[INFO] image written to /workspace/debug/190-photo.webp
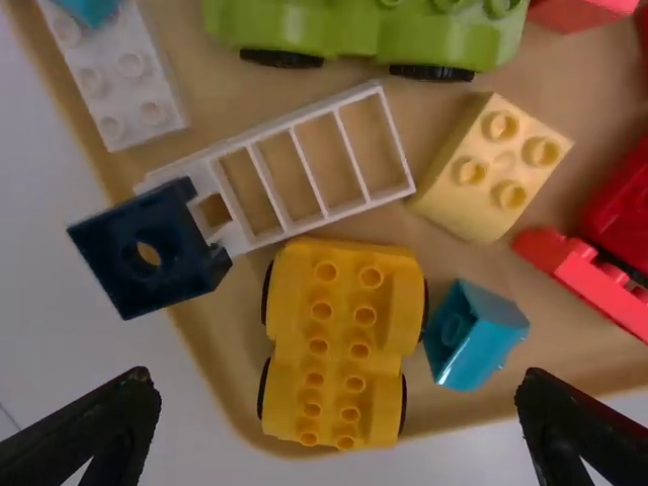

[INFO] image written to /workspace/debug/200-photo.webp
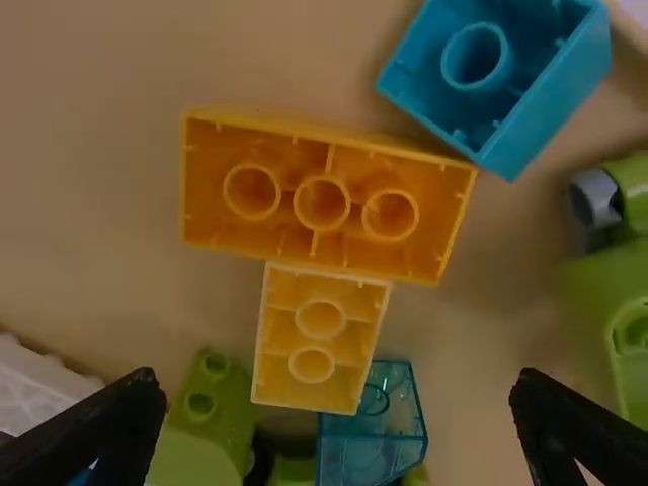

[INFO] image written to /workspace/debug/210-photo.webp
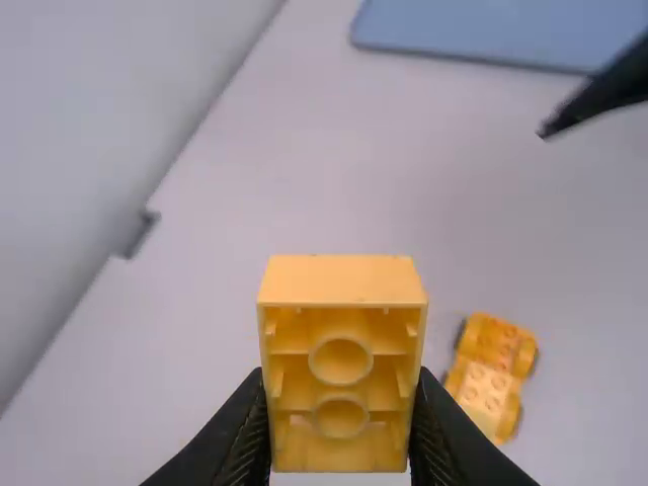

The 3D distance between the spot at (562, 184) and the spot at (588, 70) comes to 16.8 cm.
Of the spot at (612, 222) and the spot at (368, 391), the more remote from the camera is the spot at (612, 222).
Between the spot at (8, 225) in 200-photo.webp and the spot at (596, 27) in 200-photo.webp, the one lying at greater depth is the spot at (8, 225) in 200-photo.webp.
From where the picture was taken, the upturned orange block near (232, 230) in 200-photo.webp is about 9.9 cm away.
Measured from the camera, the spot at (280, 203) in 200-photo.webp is 9.7 cm away.
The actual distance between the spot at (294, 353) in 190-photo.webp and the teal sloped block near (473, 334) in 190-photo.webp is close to 6.9 cm.
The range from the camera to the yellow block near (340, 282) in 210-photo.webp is 7.9 cm.
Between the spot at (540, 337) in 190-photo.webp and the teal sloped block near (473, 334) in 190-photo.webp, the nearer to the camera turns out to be the teal sloped block near (473, 334) in 190-photo.webp.
